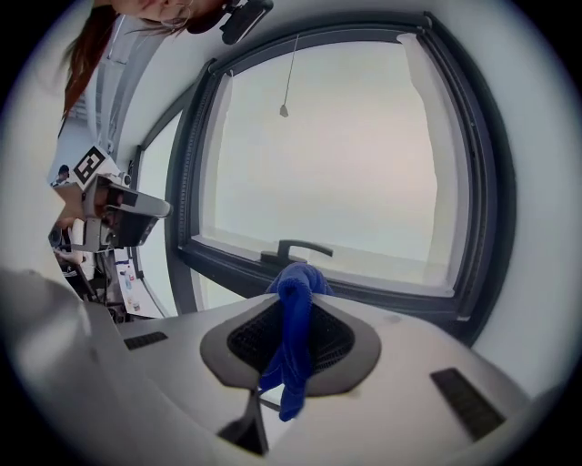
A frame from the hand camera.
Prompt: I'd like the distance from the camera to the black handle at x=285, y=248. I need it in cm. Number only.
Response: 31.0

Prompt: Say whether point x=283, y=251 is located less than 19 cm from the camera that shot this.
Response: No.

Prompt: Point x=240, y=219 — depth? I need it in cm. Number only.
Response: 40.3

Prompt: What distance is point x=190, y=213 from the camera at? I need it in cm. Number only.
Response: 43.8

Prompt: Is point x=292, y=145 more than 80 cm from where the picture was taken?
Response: No.

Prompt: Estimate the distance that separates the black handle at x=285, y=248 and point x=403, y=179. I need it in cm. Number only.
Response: 29.3

